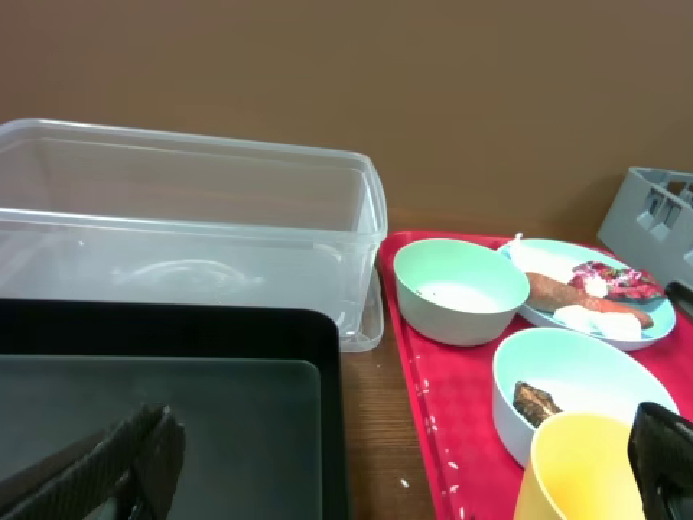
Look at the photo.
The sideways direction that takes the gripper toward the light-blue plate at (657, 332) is right.
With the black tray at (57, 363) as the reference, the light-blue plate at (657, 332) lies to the right in the picture.
